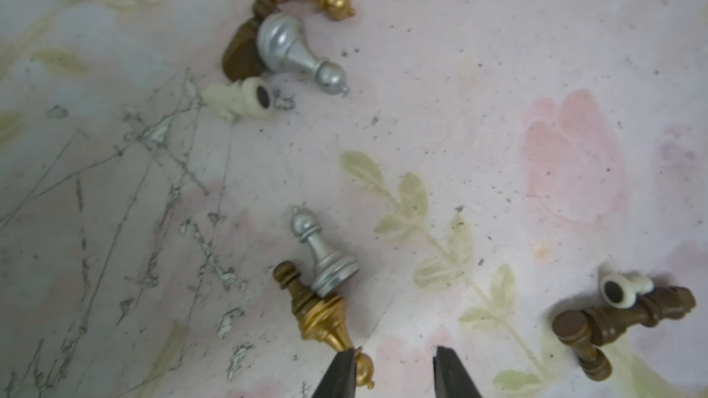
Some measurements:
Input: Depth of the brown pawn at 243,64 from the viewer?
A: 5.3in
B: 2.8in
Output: A: 5.3in
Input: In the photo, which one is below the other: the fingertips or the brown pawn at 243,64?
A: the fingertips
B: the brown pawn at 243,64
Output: A: the fingertips
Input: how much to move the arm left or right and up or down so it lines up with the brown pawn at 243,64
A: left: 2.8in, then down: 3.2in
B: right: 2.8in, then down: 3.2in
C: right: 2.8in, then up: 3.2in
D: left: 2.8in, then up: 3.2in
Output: D: left: 2.8in, then up: 3.2in
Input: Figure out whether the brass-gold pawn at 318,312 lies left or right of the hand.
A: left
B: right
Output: A: left
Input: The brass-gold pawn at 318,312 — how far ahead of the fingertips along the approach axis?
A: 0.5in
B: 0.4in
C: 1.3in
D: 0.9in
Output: C: 1.3in
